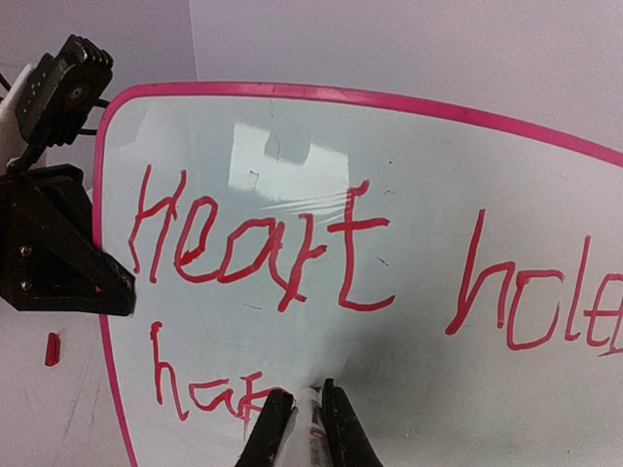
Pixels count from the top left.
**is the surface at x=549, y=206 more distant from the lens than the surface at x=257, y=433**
yes

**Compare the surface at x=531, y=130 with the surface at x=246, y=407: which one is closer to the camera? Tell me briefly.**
The nearer one is the surface at x=531, y=130.

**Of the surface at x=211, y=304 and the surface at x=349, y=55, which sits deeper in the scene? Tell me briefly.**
I'd go with the surface at x=349, y=55.

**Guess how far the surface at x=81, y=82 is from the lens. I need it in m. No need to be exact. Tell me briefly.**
Somewhere near 0.12 meters.

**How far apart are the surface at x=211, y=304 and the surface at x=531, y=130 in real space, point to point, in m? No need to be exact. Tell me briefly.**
roughly 0.14 meters

